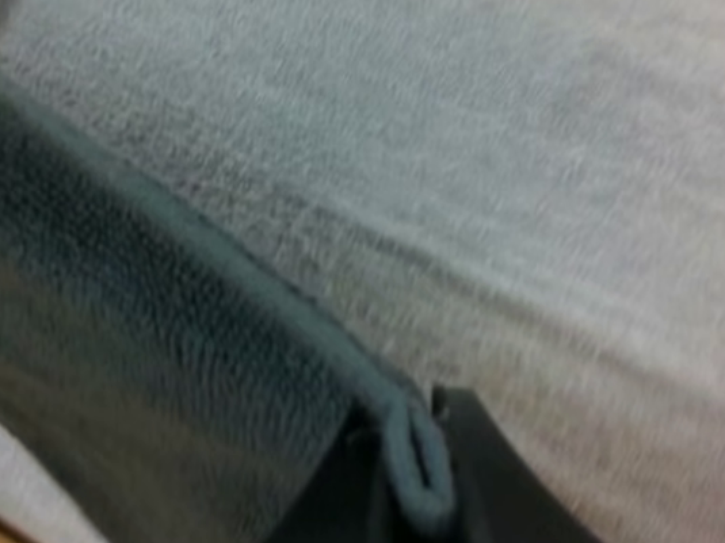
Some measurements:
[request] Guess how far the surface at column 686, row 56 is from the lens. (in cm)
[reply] 41.4 cm
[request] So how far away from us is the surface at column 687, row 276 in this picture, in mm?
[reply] 382 mm
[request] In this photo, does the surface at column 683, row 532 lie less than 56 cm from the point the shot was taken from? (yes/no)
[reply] yes
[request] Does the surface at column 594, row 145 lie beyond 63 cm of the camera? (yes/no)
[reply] no
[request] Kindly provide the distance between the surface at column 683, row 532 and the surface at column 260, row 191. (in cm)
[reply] 25.7 cm
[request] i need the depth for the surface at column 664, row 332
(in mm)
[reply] 376 mm
